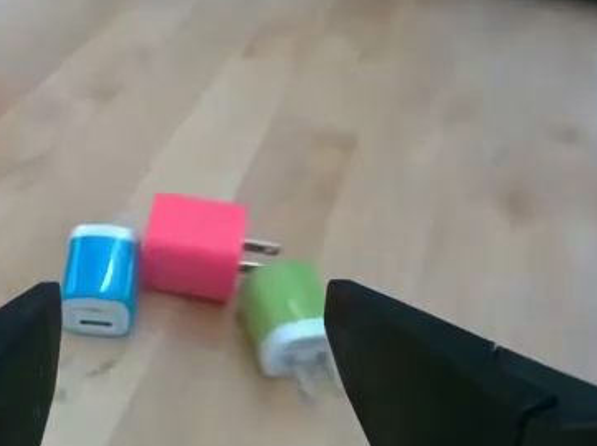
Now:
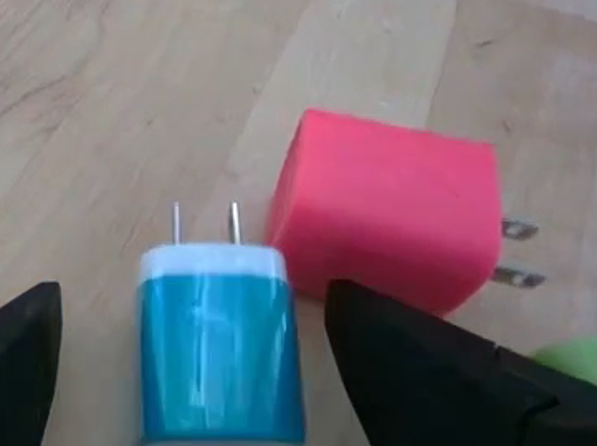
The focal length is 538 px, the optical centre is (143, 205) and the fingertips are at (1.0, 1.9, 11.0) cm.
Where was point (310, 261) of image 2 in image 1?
[151, 267]
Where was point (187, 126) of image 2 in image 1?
[106, 185]
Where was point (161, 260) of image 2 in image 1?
[81, 230]
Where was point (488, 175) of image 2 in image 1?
[240, 222]
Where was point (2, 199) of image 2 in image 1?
[1, 219]
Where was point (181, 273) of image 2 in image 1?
[90, 235]
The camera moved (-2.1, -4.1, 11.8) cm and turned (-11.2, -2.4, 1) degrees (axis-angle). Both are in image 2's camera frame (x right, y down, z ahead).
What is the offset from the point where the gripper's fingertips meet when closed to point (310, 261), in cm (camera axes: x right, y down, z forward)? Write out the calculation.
Same point in image 1: (151, 267)
Lens distortion: small
With the camera's turn undone = (151, 267) rotated by (11.2, 2.4, -1) degrees = (174, 161)
Parallax in x = 174 - 310 = -136 px
Pixels from centre = 174 - 143 = 31 px
Depth = (focal length · move right - pixels from centre · move ahead) / parallax = (538 · (-2.1) - 31 · 11.8) / (-136) = (-1129.8 - 365.8) / (-136) = -1495.6 / (-136) = 11.0 cm
Right of the camera = (x - centre x) · depth / focal length = (310 - 143) · 11.0 / 538 = 3.4 cm
Down from the camera = (y - centre y) · depth / focal length = (261 - 205) · 11.0 / 538 = 1.1 cm
From the fingertips = (right, down, depth) - fingertips = (3.4, 1.1, 11.0) - (1.0, 1.9, 11.0) = (2.4, -0.8, 0.0) cm
Is that point where the fingertips would close? maybe
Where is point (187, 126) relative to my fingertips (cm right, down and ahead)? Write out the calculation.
Same point in image 1: (106, 185)
Lens distortion: small
With the camera's turn undone = (106, 185) rotated by (11.2, 2.4, -1) degrees = (127, 78)
Parallax in x = 127 - 187 = -60 px
Pixels from centre = 127 - 143 = -16 px
Depth = (focal length · move right - pixels from centre · move ahead) / parallax = (538 · (-2.1) - (-16) · 11.8) / (-60) = (-1129.8 - (-188.8)) / (-60) = -941 / (-60) = 15.7 cm
Right of the camera = (x - centre x) · depth / focal length = (187 - 143) · 15.7 / 538 = 1.3 cm
Down from the camera = (y - centre y) · depth / focal length = (126 - 205) · 15.7 / 538 = -2.3 cm
From the fingertips = (right, down, depth) - fingertips = (1.3, -2.3, 15.7) - (1.0, 1.9, 11.0) = (0.3, -4.2, 4.7) cm
Is that point where the fingertips would close? no
